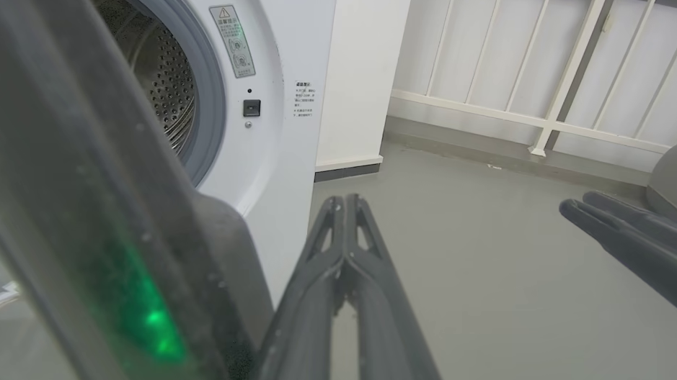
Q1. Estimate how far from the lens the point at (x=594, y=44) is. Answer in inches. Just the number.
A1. 56.0

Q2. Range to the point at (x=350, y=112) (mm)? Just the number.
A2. 1274

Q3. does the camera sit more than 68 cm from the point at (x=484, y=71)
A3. yes

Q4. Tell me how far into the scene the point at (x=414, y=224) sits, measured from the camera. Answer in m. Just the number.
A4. 1.172

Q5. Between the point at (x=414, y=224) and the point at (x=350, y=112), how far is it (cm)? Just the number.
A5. 45.6

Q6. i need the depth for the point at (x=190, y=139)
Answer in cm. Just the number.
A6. 45.6

